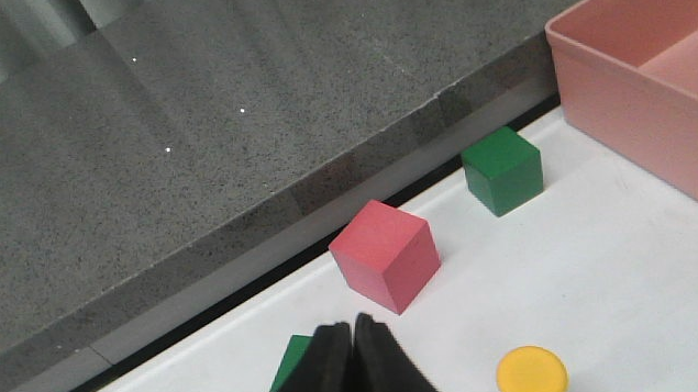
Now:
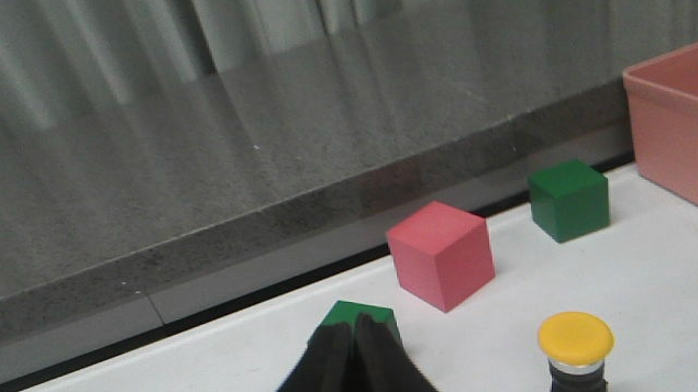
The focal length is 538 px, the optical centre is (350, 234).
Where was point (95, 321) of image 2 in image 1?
[40, 384]
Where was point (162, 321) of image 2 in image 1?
[109, 362]
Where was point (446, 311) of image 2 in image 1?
[399, 313]
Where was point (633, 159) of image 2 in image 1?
[560, 105]
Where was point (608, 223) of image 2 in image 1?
[542, 189]
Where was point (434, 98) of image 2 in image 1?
[350, 64]
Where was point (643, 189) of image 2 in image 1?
[572, 141]
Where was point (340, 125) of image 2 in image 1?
[254, 110]
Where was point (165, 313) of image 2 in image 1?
[111, 355]
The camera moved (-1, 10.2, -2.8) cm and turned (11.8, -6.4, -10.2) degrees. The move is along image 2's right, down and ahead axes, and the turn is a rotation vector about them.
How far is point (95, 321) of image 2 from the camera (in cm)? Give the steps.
Match in image 1: (40, 384)
Lens distortion: small
Corrected for the turn = (40, 384) rotated by (-11.8, 6.4, 10.2) degrees = (66, 444)
Disparity in y = 444 - 321 = 123 px
Pixels from centre = 444 - 234 = 210 px
Depth = (focal length * move down - pixels from centre * move ahead) / disparity = (538 * 10.2 - 210 * (-2.8)) / 123 = (5487.6 - (-588)) / 123 = 6075.6 / 123 = 49.4 cm
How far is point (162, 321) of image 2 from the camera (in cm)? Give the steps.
Match in image 1: (109, 362)
Lens distortion: small
Corrected for the turn = (109, 362) rotated by (-11.8, 6.4, 10.2) degrees = (136, 435)
Disparity in y = 435 - 321 = 114 px
Pixels from centre = 435 - 234 = 201 px
Depth = (focal length * move down - pixels from centre * move ahead) / disparity = (538 * 10.2 - 201 * (-2.8)) / 114 = (5487.6 - (-562.8)) / 114 = 6050.4 / 114 = 53.1 cm
